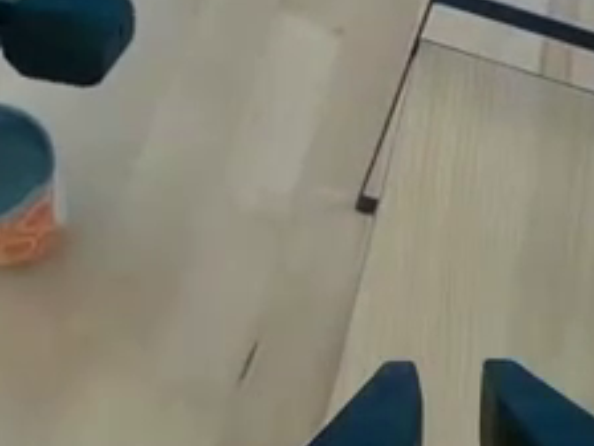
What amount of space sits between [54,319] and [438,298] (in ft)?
0.743

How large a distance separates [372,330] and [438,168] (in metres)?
0.083

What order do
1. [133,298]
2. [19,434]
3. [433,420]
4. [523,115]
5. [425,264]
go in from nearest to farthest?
1. [433,420]
2. [425,264]
3. [523,115]
4. [19,434]
5. [133,298]

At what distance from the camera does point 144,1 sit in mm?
587

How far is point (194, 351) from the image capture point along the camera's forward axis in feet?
1.529

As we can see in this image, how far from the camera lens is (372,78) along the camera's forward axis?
0.580 m

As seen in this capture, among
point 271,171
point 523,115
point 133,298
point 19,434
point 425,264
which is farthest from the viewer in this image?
point 271,171

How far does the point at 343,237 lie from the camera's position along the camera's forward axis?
0.514 meters

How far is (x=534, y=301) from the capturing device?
340mm

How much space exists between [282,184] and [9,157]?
0.163 m

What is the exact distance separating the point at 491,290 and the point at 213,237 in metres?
0.207

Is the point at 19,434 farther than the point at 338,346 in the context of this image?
No

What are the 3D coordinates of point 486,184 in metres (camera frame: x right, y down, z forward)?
(0.082, -0.016, 0.366)

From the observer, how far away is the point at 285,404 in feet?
1.499

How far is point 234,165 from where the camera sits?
1.739 ft

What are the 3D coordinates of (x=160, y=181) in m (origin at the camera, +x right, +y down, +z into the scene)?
(-0.080, -0.024, 0.517)

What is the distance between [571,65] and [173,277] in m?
0.326

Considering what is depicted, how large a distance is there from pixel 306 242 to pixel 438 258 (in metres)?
0.173

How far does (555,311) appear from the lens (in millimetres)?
339

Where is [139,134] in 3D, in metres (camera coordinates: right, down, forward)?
(-0.095, -0.054, 0.533)

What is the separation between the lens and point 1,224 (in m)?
0.425

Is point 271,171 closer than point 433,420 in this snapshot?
No
